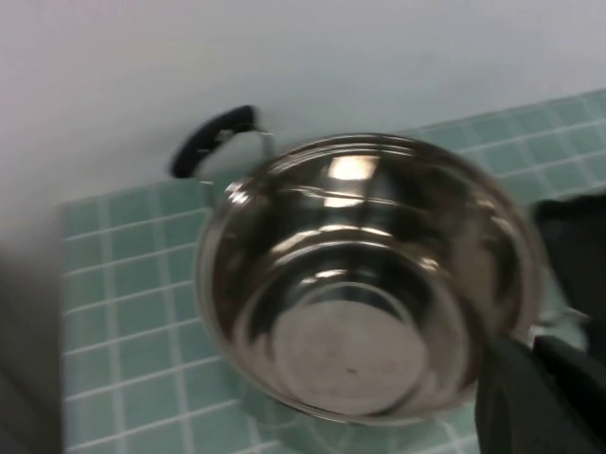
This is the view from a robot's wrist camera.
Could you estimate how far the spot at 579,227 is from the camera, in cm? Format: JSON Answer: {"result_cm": 54.9}
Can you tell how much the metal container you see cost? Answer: No, I can't tell its price from what I see.
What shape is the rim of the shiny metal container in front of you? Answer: The rim is round.
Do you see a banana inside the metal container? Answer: No, there isn't one.
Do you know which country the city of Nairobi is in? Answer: Nairobi is in Kenya.
